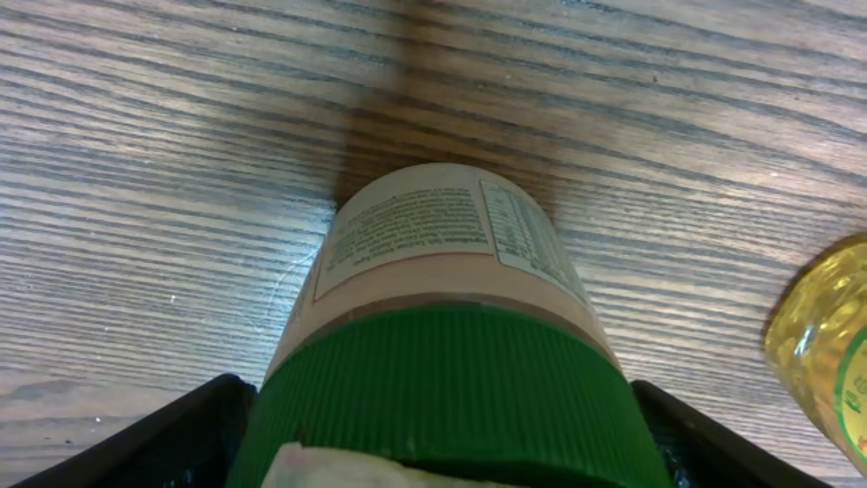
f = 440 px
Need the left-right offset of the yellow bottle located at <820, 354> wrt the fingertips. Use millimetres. 111 millimetres right.
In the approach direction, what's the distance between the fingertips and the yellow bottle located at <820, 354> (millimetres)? 28 millimetres.
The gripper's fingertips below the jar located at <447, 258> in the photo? Yes.
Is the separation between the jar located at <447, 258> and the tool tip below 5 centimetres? Yes.
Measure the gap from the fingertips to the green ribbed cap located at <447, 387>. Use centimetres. 3.9 centimetres.
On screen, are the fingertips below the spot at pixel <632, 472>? No.
